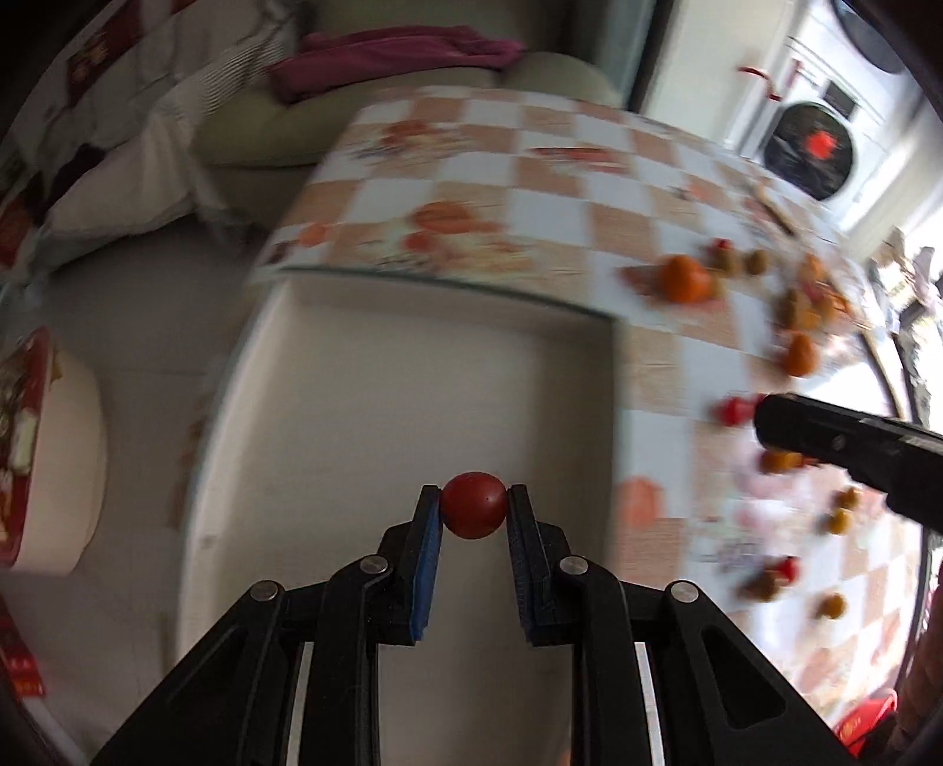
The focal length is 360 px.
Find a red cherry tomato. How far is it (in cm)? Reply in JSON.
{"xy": [472, 504], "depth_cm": 10.9}
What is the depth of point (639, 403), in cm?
20.6
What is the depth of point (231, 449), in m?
0.172
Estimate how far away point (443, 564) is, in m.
0.166
